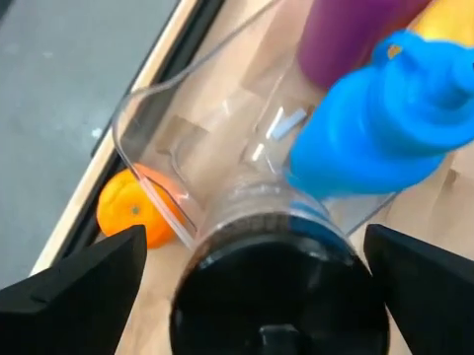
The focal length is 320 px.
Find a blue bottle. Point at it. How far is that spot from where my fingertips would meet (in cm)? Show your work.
Where the fingertips would meet: pixel (258, 236), depth ≈ 11.0 cm
Blue bottle: pixel (409, 107), depth ≈ 12.6 cm
Forward = object depth - fingertip depth = 12.6 - 11.0 = 1.6 cm
Right of the fingertips ≈ 6.1 cm
Down from the fingertips ≈ -4.8 cm
Distance = √(forward² + right² + down²) = √(1.6² + 6.1² + (-4.8)²) = 7.9 cm
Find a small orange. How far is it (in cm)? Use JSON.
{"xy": [125, 208], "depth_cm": 25.6}
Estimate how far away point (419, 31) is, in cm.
18.6
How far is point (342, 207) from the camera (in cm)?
30.2
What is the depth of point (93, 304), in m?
0.072
